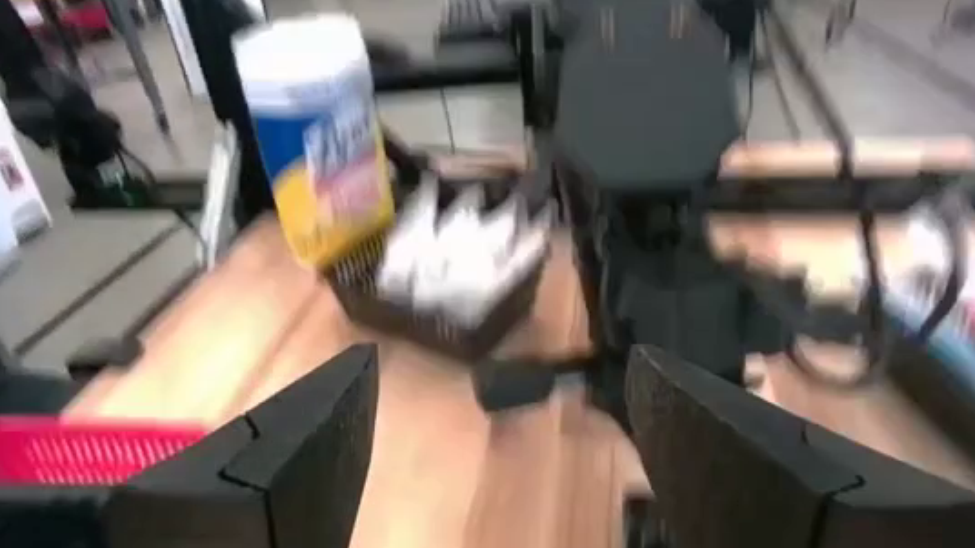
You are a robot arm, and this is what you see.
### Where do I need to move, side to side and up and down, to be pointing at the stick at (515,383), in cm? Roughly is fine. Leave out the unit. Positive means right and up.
[+2, -9]

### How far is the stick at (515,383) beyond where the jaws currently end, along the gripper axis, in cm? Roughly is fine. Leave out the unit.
13

